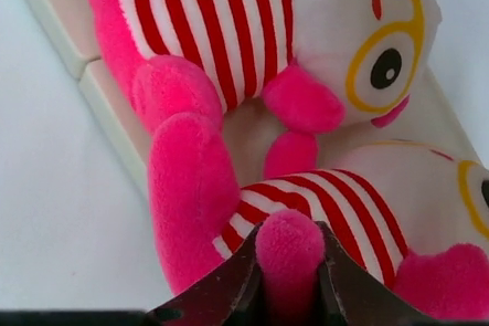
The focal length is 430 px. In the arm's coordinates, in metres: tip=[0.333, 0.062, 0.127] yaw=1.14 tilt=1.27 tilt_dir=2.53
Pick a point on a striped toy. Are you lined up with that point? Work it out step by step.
Striped toy: at (311, 17)
Spot straight below the gripper: (194, 268)
Gap right in the image ~ 0.016 m
Gap up in the image ~ 0.106 m
Image right, in the arm's axes = (cos(yaw), sin(yaw)) = (cos(1.14), sin(1.14)) = (0.418, 0.909)
Image up, in the arm's axes = (-sin(yaw), cos(yaw)) = (-0.909, 0.418)
Move = gap right * image right + gap up * image up = 0.016 * (0.418, 0.909) + 0.106 * (-0.909, 0.418) = (-0.090, 0.059) m
New position = tip + move = (0.333, 0.062) + (-0.090, 0.059) = (0.243, 0.121) m
Length of the move = sqrt((-0.090)**2 + 0.059**2) = 0.108 m
Lined up (within 0.02 m)? 0.108 >= 0.02, so no
